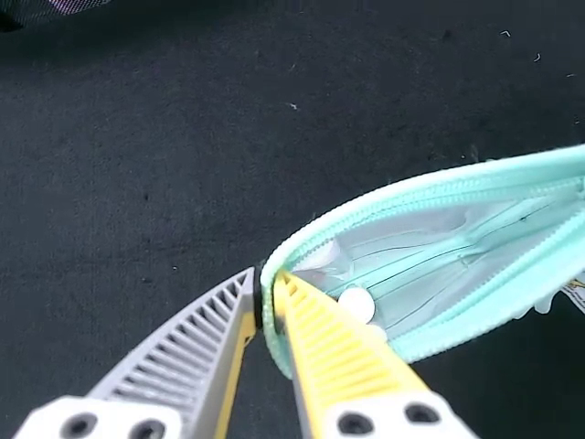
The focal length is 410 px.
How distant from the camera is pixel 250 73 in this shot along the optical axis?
0.332 metres

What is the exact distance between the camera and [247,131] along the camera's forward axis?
0.324 meters

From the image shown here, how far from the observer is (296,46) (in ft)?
1.087

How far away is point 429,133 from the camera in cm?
30.5

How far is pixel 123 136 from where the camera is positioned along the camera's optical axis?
33.7 cm

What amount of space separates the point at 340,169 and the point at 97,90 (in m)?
0.213

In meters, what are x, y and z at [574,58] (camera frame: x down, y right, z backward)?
(-0.113, 0.212, -0.301)

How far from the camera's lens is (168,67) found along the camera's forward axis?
343mm

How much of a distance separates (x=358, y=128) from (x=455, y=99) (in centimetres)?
7.3

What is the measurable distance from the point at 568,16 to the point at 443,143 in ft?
0.445

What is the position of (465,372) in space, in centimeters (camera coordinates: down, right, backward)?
(10.3, 11.9, -27.2)

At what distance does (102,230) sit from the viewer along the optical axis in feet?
1.067

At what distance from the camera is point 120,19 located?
1.174 feet

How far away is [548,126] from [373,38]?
142 millimetres

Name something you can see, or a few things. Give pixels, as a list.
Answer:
- pouch (430,197)
